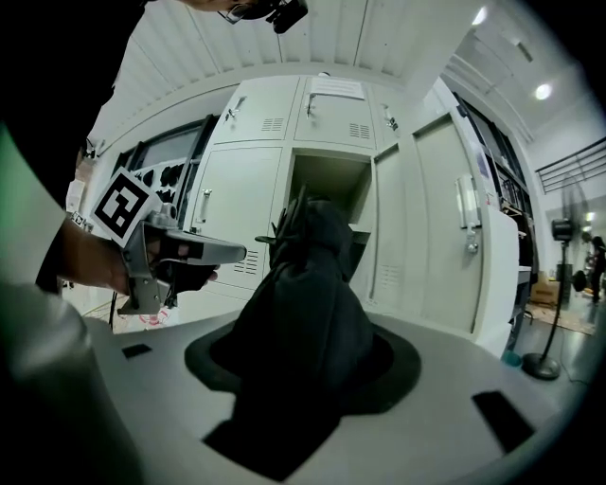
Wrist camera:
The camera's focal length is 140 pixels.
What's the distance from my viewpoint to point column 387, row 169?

328 mm

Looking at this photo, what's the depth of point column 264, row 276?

351 mm

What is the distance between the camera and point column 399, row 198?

292 mm

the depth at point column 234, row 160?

390 mm

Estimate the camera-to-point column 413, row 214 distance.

251 mm

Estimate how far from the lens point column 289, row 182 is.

388 mm

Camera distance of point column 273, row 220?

365 mm

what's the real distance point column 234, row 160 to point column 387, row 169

452 mm

